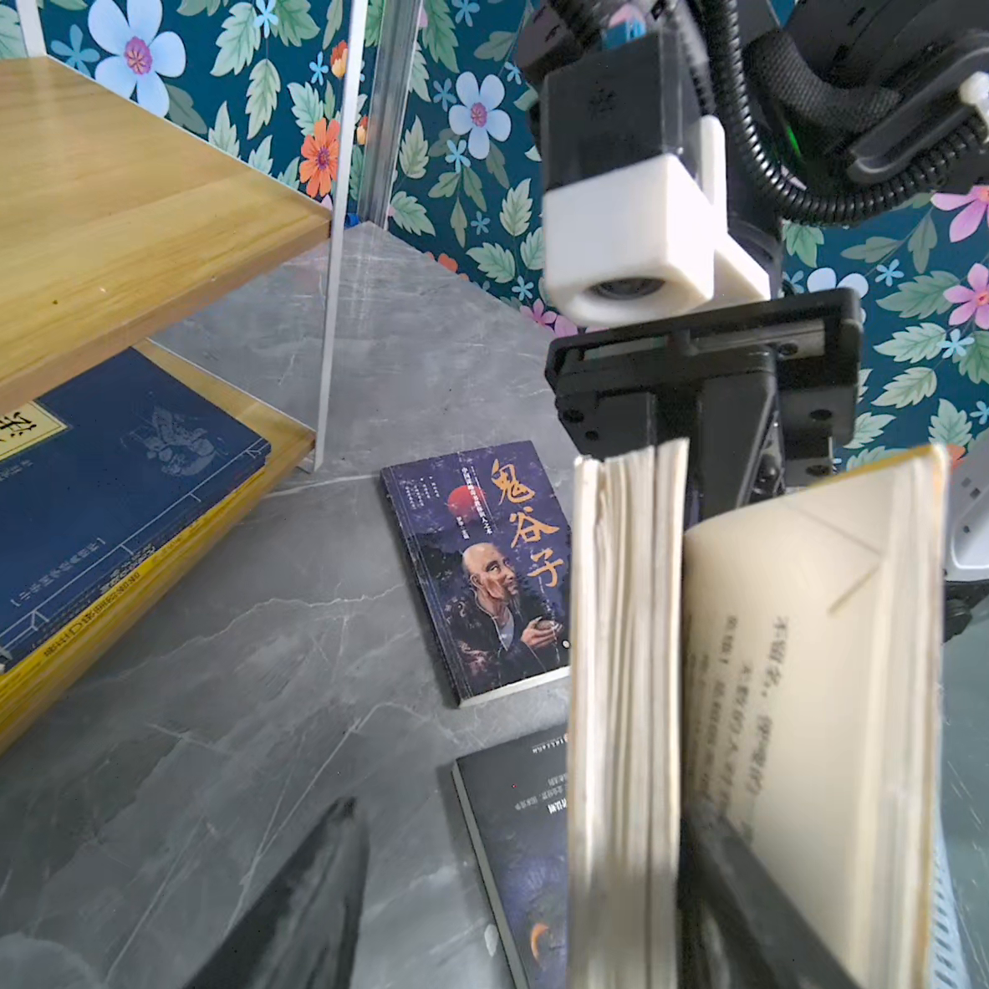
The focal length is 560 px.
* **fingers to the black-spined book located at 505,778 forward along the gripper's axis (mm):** 187
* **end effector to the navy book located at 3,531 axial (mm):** 196
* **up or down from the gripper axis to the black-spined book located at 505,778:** down
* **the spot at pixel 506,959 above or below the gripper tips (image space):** below
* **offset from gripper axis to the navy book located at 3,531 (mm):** left by 267, then down by 52
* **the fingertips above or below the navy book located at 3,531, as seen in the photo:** below
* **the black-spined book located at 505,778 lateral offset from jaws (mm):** left by 10
